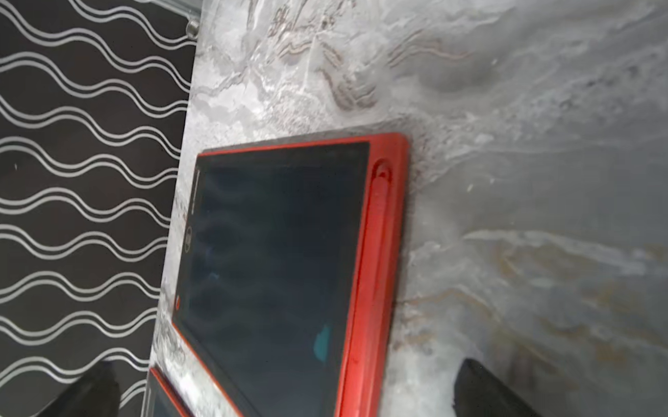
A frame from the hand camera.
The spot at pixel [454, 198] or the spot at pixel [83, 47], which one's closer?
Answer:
the spot at pixel [454, 198]
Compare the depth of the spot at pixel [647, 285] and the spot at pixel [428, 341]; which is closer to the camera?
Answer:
the spot at pixel [647, 285]
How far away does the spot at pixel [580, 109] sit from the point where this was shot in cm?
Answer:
around 9.9 cm
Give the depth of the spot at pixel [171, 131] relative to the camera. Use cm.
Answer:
around 39.7 cm
